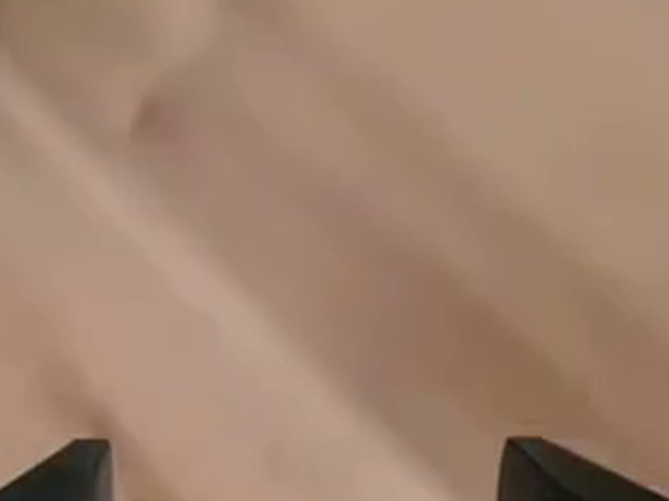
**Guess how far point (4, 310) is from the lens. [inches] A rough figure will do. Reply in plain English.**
From where the picture was taken, point (4, 310) is about 9 inches away.

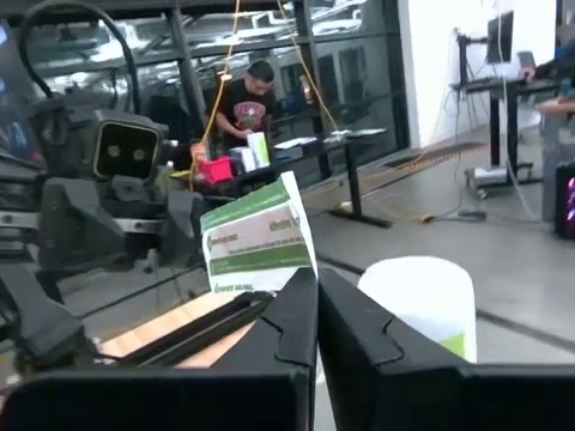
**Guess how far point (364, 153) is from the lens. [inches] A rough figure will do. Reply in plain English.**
From where the picture was taken, point (364, 153) is about 195 inches away.

